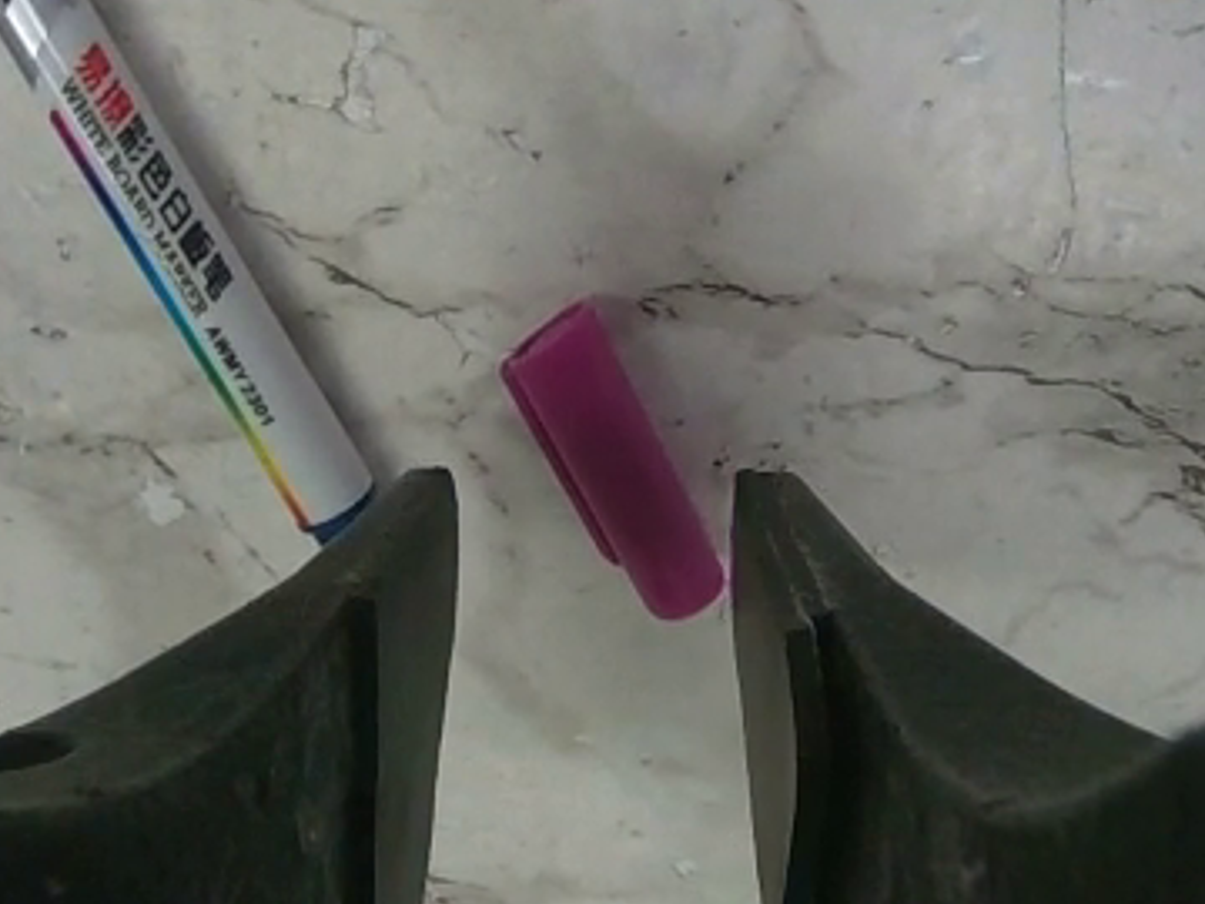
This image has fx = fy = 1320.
pixel of the magenta cap:
(620, 463)
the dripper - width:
Not found.
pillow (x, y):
Pillow not found.
